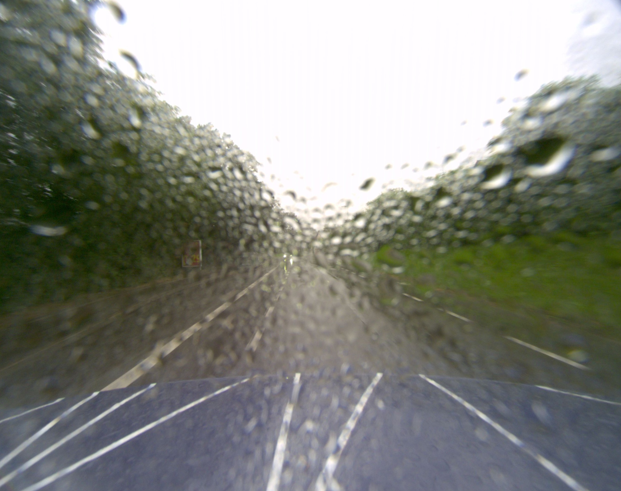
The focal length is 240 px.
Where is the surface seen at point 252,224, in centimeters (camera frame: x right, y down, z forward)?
(-550, -197, 2268)

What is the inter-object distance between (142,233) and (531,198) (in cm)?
1519

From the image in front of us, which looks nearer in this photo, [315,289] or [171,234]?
[315,289]

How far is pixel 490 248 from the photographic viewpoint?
9076 mm

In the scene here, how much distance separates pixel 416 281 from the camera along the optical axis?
10.1 meters

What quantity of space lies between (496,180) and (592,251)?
374 cm

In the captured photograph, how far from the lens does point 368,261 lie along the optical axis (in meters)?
19.0

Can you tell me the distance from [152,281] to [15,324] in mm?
6280

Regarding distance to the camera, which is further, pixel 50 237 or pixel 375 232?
pixel 375 232

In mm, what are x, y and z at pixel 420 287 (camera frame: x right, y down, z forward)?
(4245, 1636, 9567)

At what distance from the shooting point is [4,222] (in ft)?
16.2

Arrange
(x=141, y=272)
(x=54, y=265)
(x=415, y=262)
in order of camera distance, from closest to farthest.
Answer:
(x=54, y=265), (x=141, y=272), (x=415, y=262)

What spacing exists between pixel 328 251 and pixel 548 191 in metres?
47.1

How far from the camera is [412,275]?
11.0 m

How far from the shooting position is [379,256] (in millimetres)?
19929

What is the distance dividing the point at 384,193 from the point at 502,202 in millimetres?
11702

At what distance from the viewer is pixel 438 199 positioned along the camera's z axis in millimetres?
12233

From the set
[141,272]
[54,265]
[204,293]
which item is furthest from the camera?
[141,272]

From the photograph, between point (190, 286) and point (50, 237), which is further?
point (190, 286)

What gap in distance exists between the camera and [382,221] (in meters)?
18.4

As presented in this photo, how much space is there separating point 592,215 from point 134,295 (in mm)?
14523

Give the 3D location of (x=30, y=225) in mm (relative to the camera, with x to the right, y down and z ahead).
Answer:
(-7388, -531, 5999)

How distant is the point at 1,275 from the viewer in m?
5.37
